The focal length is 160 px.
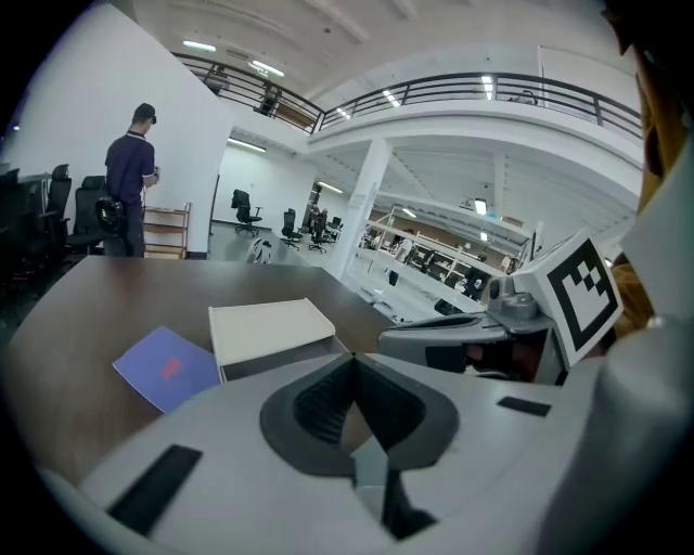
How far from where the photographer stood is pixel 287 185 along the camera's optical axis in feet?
15.383

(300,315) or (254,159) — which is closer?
(300,315)

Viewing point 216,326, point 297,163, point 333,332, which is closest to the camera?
point 216,326

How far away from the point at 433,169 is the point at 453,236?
161.86 inches

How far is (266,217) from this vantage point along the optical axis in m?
4.695

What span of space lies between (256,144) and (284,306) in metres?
5.309

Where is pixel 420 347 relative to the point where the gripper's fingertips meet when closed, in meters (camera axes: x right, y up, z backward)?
(0.052, -0.009, -0.016)

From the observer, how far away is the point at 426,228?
6.627m

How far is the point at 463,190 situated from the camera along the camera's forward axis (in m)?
2.929

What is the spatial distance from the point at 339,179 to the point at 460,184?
13.326 feet

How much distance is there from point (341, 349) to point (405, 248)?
3741mm

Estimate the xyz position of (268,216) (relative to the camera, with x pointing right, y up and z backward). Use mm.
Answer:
(-2574, 1860, -4722)

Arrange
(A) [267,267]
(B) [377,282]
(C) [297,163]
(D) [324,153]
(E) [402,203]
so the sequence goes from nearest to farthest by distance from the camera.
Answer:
(A) [267,267]
(E) [402,203]
(B) [377,282]
(D) [324,153]
(C) [297,163]

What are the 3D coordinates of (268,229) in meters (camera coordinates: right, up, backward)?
(-2.650, 1.489, -4.926)

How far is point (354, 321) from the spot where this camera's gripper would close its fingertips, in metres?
0.471

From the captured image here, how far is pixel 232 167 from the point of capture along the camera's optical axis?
133.75 inches

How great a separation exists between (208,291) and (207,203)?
7.306ft

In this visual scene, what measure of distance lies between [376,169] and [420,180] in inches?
87.35

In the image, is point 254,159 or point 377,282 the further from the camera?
point 254,159

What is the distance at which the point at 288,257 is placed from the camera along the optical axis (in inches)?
142.07

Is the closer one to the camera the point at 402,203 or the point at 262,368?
the point at 262,368

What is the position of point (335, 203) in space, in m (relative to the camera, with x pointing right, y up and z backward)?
(-0.548, 2.839, -6.159)

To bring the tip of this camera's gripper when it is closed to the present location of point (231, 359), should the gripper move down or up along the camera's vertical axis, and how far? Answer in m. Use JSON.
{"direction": "down", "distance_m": 0.081}

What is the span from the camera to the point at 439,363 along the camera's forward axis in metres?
0.116

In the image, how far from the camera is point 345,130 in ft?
7.940

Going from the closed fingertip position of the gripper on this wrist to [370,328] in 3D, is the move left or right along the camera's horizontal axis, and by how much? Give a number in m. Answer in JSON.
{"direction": "right", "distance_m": 0.065}

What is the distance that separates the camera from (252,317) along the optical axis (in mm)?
310
